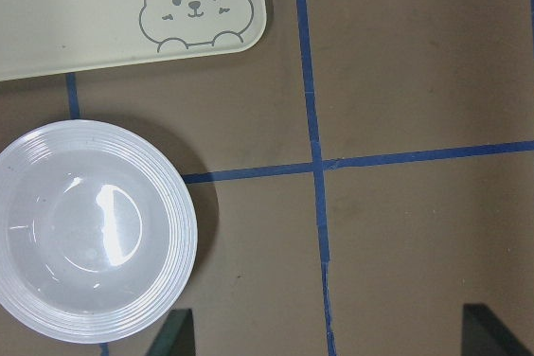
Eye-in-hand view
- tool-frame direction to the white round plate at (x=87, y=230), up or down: down
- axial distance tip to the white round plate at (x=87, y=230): 29.9 centimetres
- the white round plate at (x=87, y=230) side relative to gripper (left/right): left
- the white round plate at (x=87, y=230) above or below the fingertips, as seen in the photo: above
